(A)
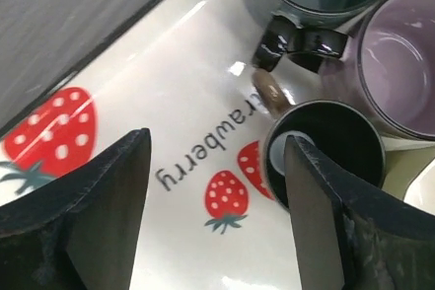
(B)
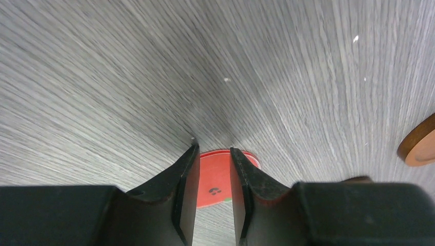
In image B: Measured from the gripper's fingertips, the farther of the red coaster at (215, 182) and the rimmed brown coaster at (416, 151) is the rimmed brown coaster.
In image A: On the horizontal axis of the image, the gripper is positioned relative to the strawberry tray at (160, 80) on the right.
